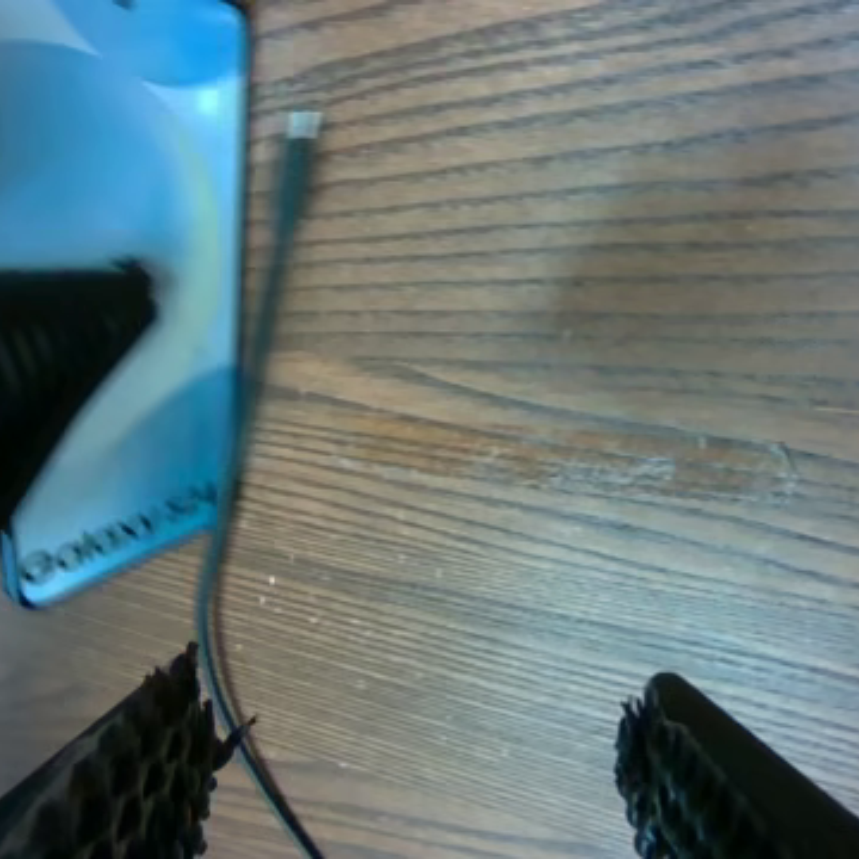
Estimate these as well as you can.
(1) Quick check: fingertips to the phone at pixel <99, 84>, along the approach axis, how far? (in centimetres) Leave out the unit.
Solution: 12
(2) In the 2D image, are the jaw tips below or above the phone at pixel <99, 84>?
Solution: below
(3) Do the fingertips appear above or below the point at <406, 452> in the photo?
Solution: below
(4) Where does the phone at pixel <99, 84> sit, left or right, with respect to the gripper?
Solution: left
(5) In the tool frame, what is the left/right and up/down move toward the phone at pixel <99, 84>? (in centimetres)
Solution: 8 to the left, 7 up
